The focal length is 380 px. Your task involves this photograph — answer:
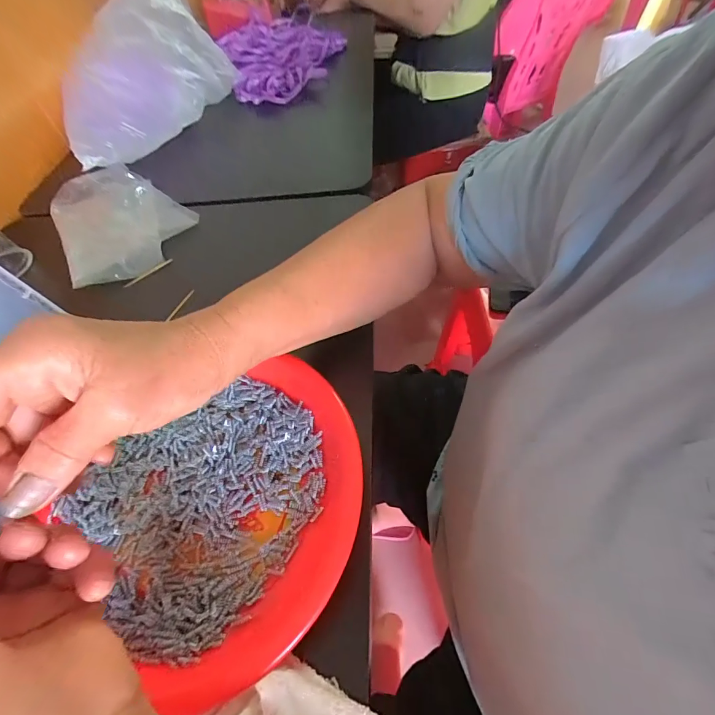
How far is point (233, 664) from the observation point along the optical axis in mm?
201

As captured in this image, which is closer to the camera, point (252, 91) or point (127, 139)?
point (127, 139)

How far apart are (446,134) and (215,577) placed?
1.25 metres

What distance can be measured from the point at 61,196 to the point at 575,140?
59.4 centimetres

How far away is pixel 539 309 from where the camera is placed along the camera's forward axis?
23.6 centimetres

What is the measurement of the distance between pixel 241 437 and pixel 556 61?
193.5 centimetres

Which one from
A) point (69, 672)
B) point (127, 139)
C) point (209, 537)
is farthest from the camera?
point (127, 139)

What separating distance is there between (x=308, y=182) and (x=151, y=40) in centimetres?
44.2

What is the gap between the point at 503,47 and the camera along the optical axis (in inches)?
52.21

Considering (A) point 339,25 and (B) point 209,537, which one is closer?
(B) point 209,537

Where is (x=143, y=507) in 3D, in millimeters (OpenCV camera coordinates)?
(-148, 104, 262)

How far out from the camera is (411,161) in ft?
3.72

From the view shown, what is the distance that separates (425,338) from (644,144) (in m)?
1.09

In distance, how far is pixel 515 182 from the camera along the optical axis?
0.23 meters

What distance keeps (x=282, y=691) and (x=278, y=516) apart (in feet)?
0.29

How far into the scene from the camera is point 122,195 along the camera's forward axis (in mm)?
493

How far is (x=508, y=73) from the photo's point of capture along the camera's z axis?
4.650 ft

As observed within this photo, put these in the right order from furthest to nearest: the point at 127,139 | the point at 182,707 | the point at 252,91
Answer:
the point at 252,91, the point at 127,139, the point at 182,707

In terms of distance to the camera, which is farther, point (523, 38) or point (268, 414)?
point (523, 38)

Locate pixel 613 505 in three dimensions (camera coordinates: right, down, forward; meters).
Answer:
(0.118, 0.068, 0.174)

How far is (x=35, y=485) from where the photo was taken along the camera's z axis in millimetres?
168

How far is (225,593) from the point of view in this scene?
0.23 metres

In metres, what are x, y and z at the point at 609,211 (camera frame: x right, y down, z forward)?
(0.123, -0.071, 0.185)
